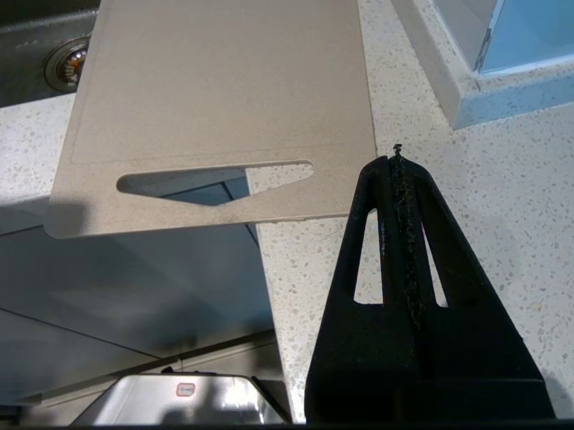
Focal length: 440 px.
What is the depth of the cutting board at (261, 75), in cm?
37.6
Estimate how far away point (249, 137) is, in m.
0.349
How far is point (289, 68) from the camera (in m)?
0.377
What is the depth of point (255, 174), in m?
0.338
